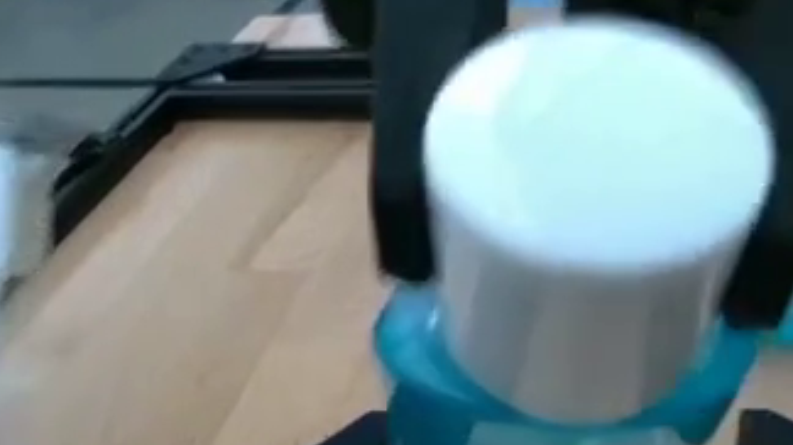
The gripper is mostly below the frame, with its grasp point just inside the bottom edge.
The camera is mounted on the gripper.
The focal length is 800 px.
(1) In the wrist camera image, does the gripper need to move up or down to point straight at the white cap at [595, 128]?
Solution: up
